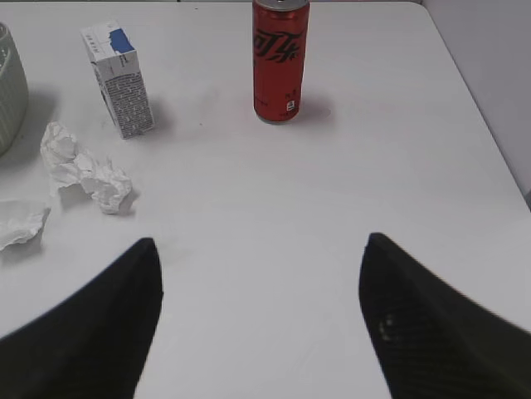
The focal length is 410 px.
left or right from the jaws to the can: Right
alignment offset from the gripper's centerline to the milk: Left: 13.6 centimeters, then up: 0.1 centimeters
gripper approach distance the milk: 31.5 centimeters
